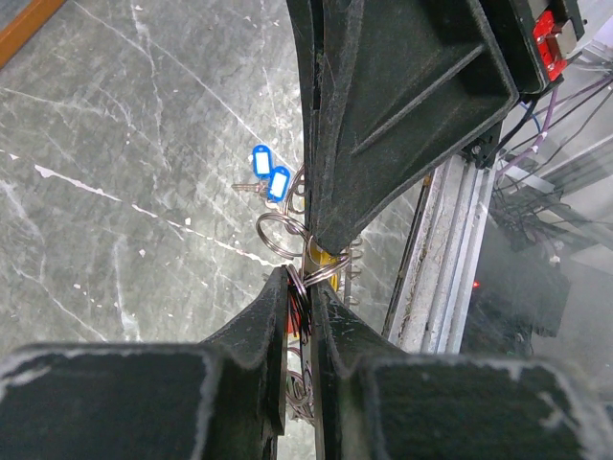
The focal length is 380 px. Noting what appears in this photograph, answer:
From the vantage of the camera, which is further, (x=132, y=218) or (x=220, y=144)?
(x=220, y=144)

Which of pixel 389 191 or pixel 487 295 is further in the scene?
pixel 487 295

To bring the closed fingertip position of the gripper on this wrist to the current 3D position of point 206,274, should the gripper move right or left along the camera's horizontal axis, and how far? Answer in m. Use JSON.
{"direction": "left", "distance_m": 0.110}

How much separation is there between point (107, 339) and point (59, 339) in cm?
4.4

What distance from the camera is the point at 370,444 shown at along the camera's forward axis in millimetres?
31

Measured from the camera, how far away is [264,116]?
49.3 centimetres

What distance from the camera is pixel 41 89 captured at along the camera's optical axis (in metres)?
0.439

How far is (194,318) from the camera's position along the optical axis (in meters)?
0.396

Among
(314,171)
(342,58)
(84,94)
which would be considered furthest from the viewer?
(84,94)

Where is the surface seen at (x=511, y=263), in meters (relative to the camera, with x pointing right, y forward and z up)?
(0.281, 0.507, -0.041)

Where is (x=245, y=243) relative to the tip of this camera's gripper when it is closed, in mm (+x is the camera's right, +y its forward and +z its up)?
(-70, 284, 6)

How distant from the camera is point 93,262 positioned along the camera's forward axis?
39.2 cm

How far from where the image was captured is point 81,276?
0.385 metres

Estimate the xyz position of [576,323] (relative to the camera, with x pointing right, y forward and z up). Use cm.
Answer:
(36.6, 50.2, -12.3)

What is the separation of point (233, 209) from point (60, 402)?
0.418 m

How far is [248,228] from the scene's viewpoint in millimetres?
440

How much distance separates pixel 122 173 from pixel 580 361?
0.618 meters

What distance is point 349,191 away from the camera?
12.3 cm

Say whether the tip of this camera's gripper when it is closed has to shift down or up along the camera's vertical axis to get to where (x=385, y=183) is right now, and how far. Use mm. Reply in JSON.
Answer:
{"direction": "up", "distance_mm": 35}

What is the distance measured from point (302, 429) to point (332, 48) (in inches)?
14.89

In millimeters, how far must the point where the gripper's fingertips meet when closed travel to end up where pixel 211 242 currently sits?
296

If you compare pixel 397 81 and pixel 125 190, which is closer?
pixel 397 81

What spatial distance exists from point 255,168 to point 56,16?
1.059 ft

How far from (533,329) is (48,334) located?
22.06 inches

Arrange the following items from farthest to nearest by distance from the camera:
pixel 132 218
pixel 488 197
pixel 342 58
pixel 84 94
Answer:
pixel 488 197
pixel 84 94
pixel 132 218
pixel 342 58

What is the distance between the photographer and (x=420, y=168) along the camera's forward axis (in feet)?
0.416

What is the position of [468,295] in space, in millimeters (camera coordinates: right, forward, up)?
(206, 472, -80)
